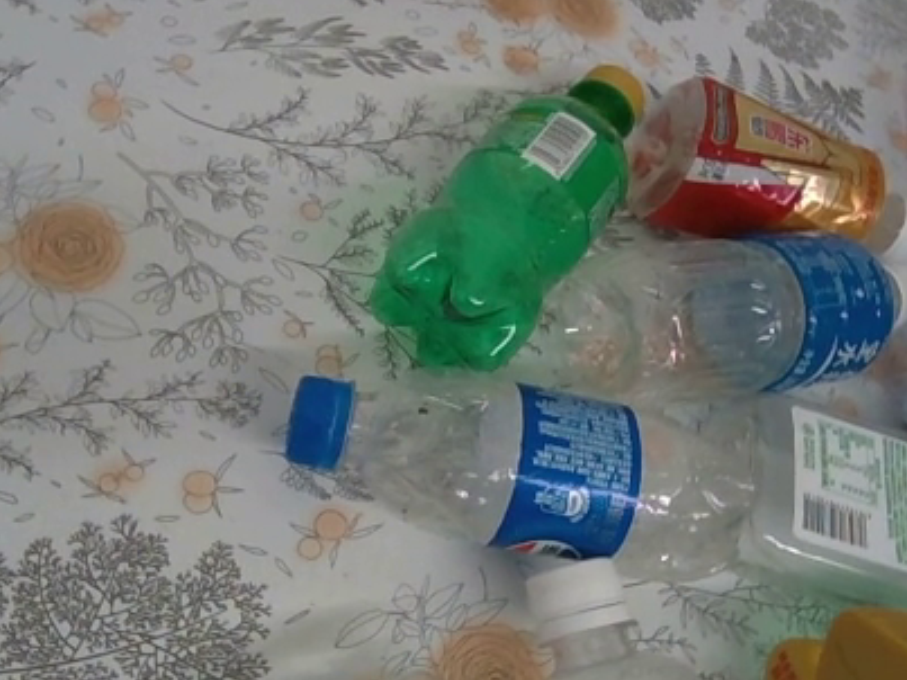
- Putting the blue cap at (322,406) into the spot the green bottle at (469,271) currently occupies means moving it which way in the image, right or left?
- right
- Sorting the green bottle at (469,271) and the blue cap at (322,406) by pixel row counted from the top, largest first, which ends up first in the list: the green bottle at (469,271) or the blue cap at (322,406)?
- the blue cap
- Suppose the camera were aimed squarely at the blue cap at (322,406). Which way, left or right, should it pan to center the green bottle at (469,271)?
- right
